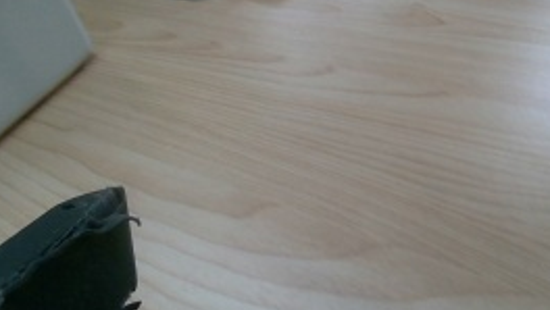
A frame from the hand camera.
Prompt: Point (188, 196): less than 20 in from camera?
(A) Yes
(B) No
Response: A

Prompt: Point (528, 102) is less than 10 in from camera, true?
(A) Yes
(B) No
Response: A

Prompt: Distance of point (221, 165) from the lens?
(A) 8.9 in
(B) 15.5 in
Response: A

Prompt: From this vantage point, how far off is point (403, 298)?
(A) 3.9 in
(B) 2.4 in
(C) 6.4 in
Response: C

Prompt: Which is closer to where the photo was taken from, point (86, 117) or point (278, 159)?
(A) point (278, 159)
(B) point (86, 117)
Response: A

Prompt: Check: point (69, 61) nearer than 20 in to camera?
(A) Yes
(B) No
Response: A

